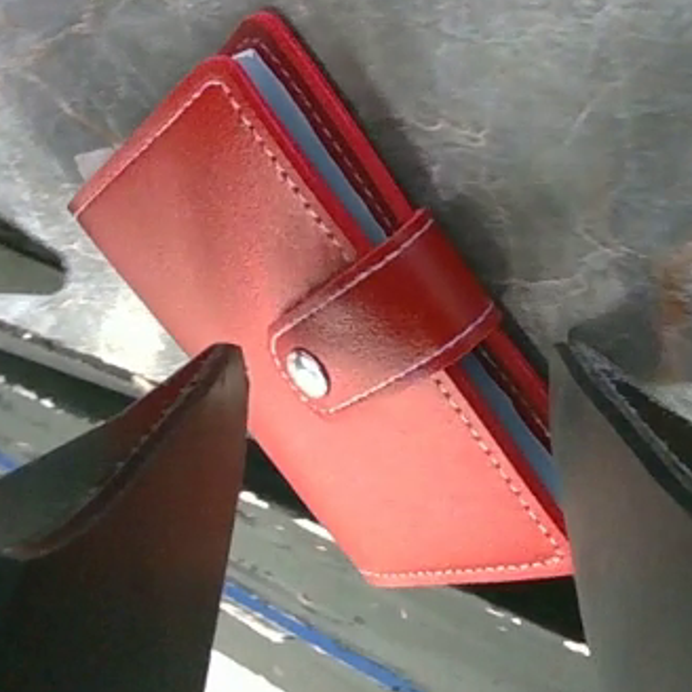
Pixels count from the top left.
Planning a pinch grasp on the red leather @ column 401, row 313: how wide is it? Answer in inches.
Looks like 0.9 inches.
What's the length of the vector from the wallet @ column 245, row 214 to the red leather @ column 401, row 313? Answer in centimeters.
They're about 3.3 centimeters apart.
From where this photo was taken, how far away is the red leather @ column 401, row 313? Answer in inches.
5.7 inches.
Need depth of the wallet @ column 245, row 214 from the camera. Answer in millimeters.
The depth is 156 millimeters.
